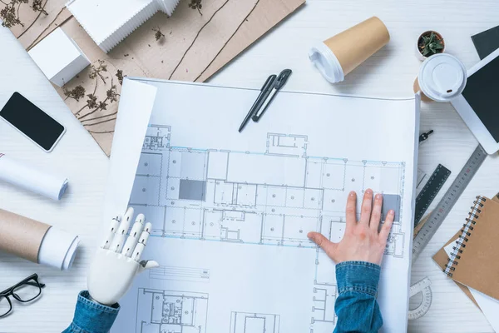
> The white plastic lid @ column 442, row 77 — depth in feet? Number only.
4.9
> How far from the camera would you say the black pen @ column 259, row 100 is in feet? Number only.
5.0
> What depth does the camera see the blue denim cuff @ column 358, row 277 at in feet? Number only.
4.9
